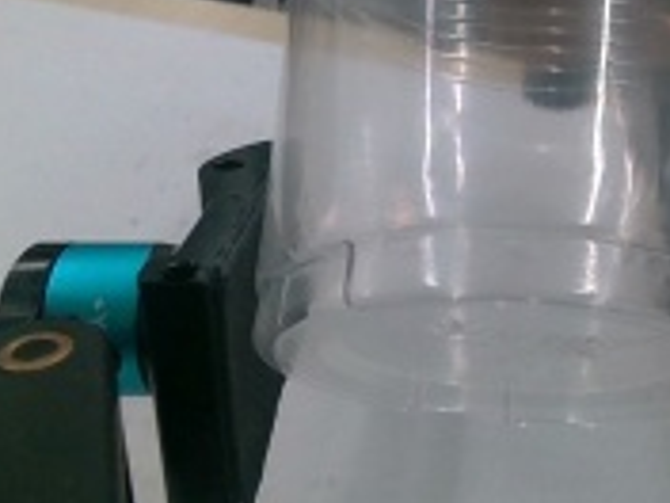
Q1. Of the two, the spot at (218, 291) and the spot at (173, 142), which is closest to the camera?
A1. The spot at (218, 291) is closer.

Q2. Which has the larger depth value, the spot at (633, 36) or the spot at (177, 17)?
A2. the spot at (177, 17)

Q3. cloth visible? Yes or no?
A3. No.

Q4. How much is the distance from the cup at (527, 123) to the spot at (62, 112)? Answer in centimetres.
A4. Looks like 38.3 centimetres.

